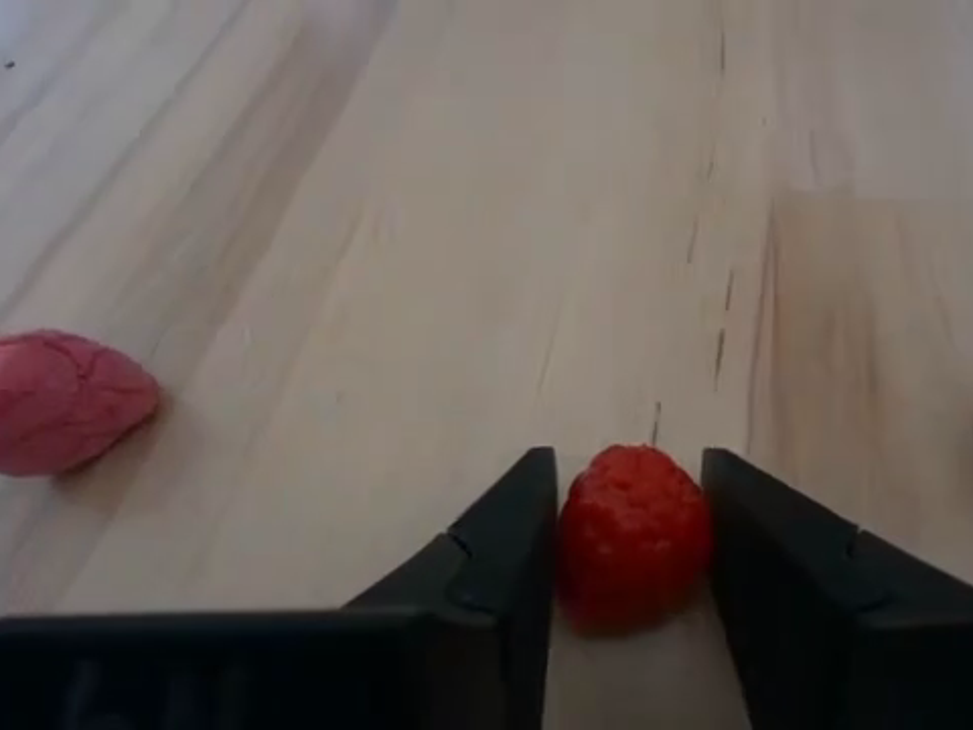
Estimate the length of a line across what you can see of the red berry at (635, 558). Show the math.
True size ~ 2.7 cm
Edges: (635, 445), (635, 631)
Apparent size = 631 - 445 = 186 px
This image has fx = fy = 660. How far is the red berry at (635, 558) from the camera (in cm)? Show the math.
Distance = focal length * true size / apparent size = 660 * 2.7 / 186 = 9.6 cm
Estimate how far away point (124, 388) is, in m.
0.119
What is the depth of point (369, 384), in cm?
12.7
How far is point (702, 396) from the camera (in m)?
0.123
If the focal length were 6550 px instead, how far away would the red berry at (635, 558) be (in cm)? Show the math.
Distance = focal length * true size / apparent size = 6550 * 2.7 / 186 = 95.1 cm
